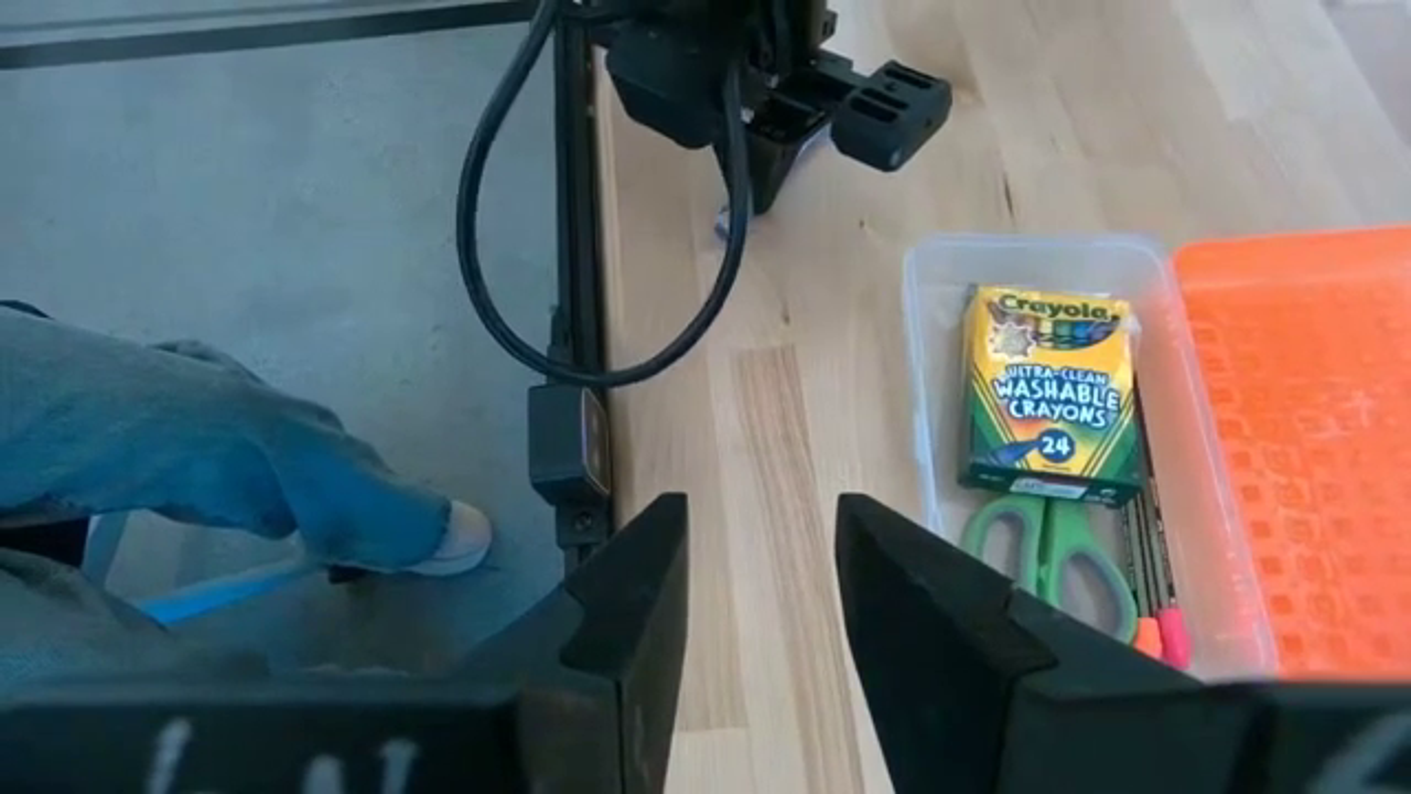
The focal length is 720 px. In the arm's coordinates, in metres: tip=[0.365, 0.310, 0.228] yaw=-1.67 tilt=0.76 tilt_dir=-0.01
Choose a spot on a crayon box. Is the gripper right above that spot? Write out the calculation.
Crayon box: pixel (1052, 384)
Spot straight below the gripper: (770, 637)
Offset right in the image ≈ 0.132 m
Offset up in the image ≈ 0.108 m
Image right, in the arm's axes = (cos(yaw), sin(yaw)) = (cos(-1.67), sin(-1.67)) = (-0.099, -0.995)
Image up, in the arm's axes = (-sin(yaw), cos(yaw)) = (0.995, -0.099)
Move = offset right · image right + offset up · image up = 0.132 · (-0.099, -0.995) + 0.108 · (0.995, -0.099) = (0.094, -0.142) m
New position = tip + move = (0.365, 0.310) + (0.094, -0.142) = (0.459, 0.168) m
Length of the move = √(0.094² + (-0.142)²) = 0.170 m
Lined up (within 0.02 m)? 0.170 ≥ 0.02, so no
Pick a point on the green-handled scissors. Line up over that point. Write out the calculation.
Green-handled scissors: pixel (1057, 554)
Spot straight below the gripper: (770, 637)
Offset right in the image ≈ 0.131 m
Offset up in the image ≈ 0.035 m
Image right, in the arm's axes = (cos(yaw), sin(yaw)) = (cos(-1.67), sin(-1.67)) = (-0.099, -0.995)
Image up, in the arm's axes = (-sin(yaw), cos(yaw)) = (0.995, -0.099)
Move = offset right · image right + offset up · image up = 0.131 · (-0.099, -0.995) + 0.035 · (0.995, -0.099) = (0.022, -0.134) m
New position = tip + move = (0.365, 0.310) + (0.022, -0.134) = (0.387, 0.176) m
Length of the move = √(0.022² + (-0.134)²) = 0.136 m
Lined up already (within 0.02 m)? 0.136 ≥ 0.02, so no
